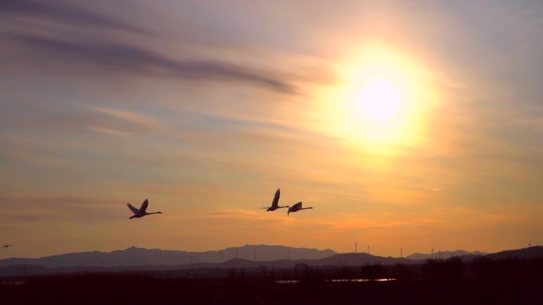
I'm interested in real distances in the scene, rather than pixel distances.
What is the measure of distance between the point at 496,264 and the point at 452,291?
15006 mm

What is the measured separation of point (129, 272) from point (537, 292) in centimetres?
3030

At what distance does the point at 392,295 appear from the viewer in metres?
46.5

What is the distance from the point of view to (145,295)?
4656 cm

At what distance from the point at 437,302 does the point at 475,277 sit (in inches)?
461

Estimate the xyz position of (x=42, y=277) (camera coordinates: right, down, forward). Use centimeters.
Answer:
(-1509, 827, 5338)

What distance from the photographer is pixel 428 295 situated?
4634 cm

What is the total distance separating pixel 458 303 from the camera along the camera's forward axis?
145 ft

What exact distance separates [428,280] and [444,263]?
11.0 m

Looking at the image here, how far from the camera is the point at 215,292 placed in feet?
157

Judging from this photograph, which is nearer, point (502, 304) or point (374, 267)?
point (502, 304)

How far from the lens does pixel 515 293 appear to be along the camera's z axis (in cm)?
4688

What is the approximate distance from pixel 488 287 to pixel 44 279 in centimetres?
2751

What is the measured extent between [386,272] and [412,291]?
650 inches

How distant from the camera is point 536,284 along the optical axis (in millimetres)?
48688

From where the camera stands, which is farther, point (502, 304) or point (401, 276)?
point (401, 276)

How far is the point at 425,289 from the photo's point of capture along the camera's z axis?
47.6 meters

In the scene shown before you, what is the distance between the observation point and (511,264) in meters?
59.9

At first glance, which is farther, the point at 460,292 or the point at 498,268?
the point at 498,268

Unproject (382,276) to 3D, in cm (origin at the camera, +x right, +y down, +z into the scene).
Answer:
(799, 899, 5844)

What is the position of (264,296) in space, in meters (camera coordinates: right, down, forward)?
(-0.39, 8.38, 47.00)
